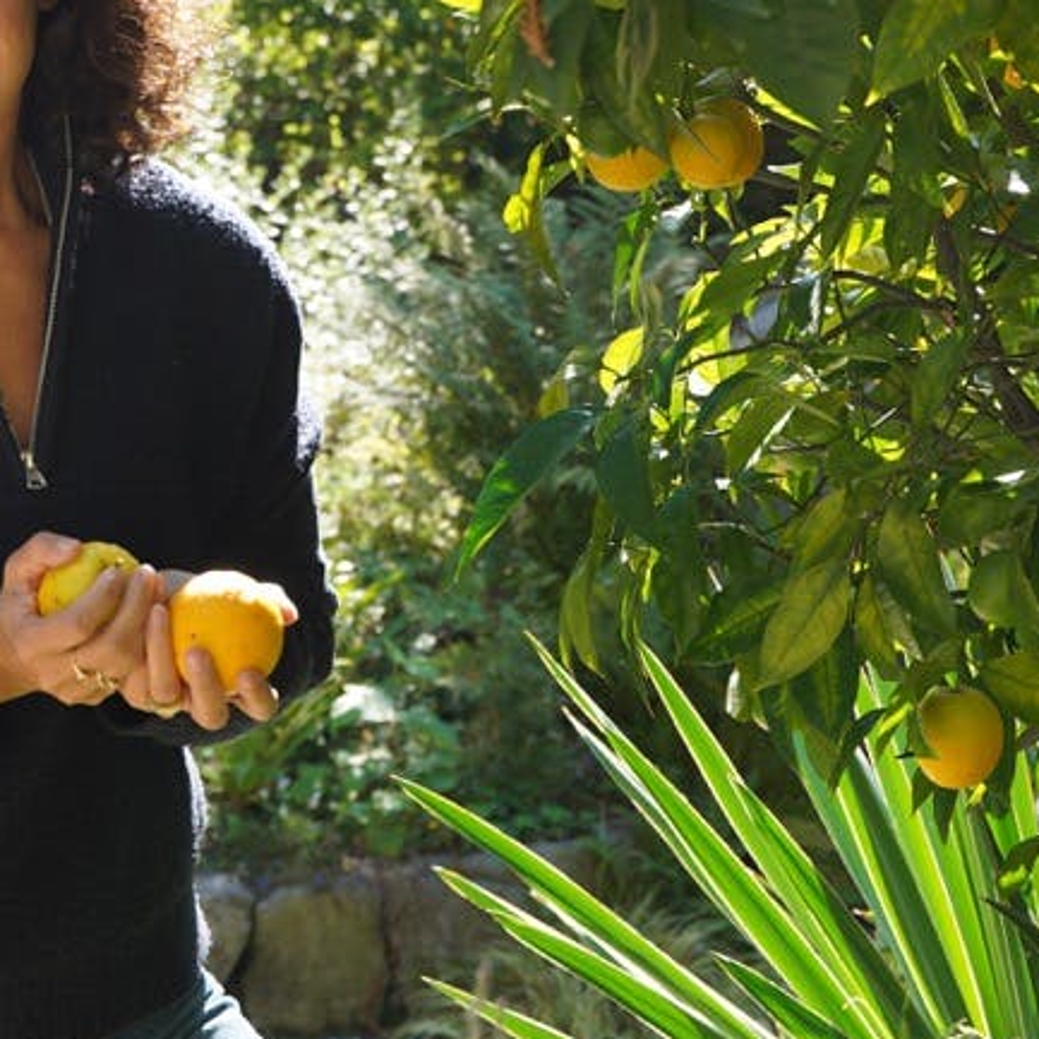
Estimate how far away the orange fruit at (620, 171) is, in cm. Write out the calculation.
Edges: (586, 174), (668, 165)
Physical span: about 4.2 cm
Span in the image = sqrt((668 - 586)^2 + (174 - 165)^2) = 82 px
Focal length: about 3000 px
Distance from the camera = focal length * physical span / span in the image = 3000 * 4.2 / 82 = 153.7 cm
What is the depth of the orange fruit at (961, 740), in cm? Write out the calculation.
Edges: (961, 687), (961, 793)
Physical span: about 6.4 cm
Span in the image = 793 - 687 = 106 px
Distance from the camera = focal length * physical span / span in the image = 3000 * 6.4 / 106 = 181.1 cm
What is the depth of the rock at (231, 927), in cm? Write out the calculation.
Edges: (217, 874), (230, 979)
Physical span: about 18.5 cm
Span in the image = sqrt((230 - 217)^2 + (979 - 874)^2) = 106 px
Distance from the camera = focal length * physical span / span in the image = 3000 * 18.5 / 106 = 523.6 cm
